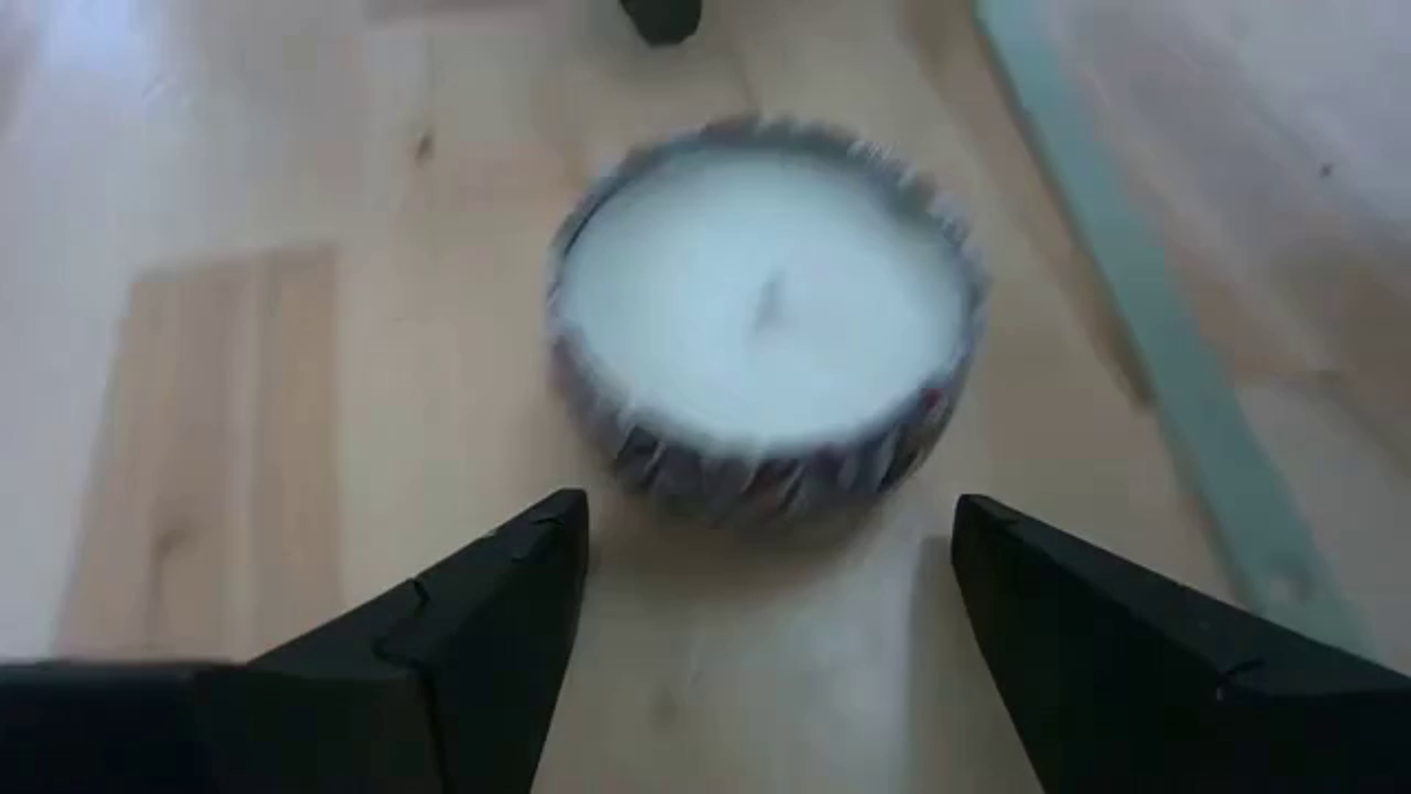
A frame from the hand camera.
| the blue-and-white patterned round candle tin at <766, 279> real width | 6 cm |
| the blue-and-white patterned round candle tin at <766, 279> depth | 10 cm |
